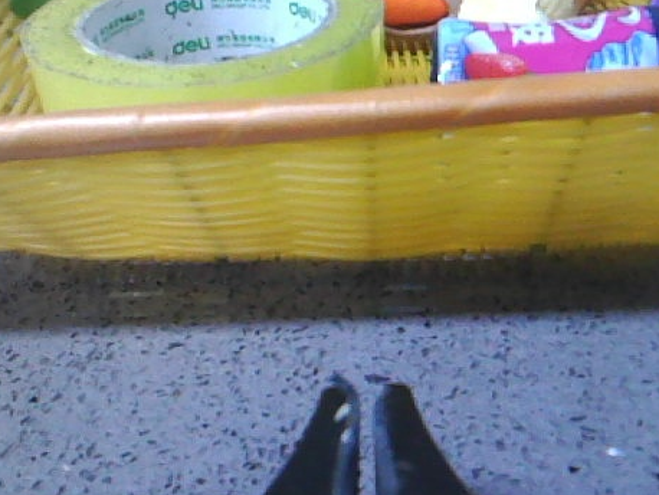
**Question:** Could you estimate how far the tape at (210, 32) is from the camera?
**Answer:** Around 267 millimetres.

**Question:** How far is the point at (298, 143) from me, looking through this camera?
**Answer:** Around 144 millimetres.

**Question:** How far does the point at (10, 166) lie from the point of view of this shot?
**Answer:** Around 154 millimetres.

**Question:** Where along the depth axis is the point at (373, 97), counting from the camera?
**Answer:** Around 138 millimetres.

